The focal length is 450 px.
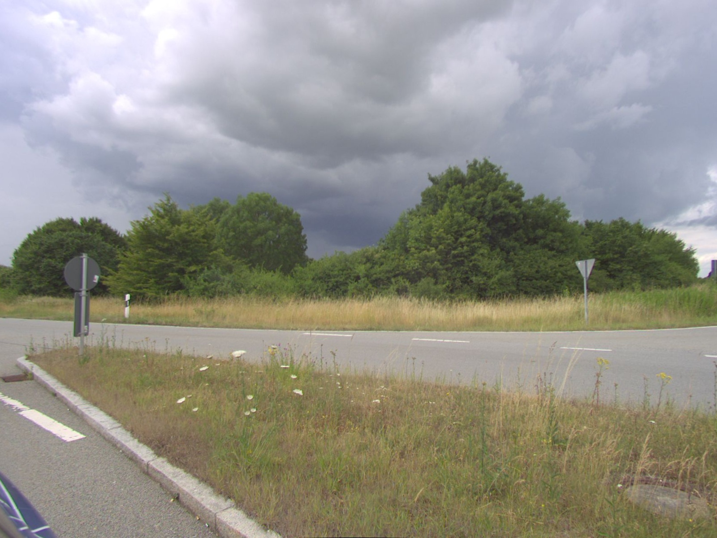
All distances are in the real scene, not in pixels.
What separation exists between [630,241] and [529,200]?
9.73 metres

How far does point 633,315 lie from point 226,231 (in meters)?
25.3

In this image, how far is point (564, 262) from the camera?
2819cm

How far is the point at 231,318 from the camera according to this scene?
17.4 metres

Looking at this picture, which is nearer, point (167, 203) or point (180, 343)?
point (180, 343)

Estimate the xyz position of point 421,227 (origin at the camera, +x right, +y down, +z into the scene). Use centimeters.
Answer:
(398, -250, 2809)

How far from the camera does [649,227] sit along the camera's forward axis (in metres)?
46.5

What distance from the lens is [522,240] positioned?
2976cm

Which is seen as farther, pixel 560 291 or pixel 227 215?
pixel 227 215

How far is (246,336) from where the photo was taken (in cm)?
1205

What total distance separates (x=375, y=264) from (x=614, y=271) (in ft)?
60.5

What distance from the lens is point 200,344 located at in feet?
33.6

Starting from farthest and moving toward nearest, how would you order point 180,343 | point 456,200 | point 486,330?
point 456,200, point 486,330, point 180,343

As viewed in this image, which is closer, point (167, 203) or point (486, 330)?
point (486, 330)

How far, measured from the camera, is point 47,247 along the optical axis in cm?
3761

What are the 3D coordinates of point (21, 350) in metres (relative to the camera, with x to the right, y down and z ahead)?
(-6.88, 1.62, 9.14)

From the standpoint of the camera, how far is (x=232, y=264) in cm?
3134

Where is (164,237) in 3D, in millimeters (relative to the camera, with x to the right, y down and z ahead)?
(-11246, -1744, 25894)

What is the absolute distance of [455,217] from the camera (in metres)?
27.8

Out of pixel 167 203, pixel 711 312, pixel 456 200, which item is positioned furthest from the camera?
pixel 456 200

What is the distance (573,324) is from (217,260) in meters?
21.1

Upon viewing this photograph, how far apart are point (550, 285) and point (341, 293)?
12647mm

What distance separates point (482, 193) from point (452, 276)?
21.6ft
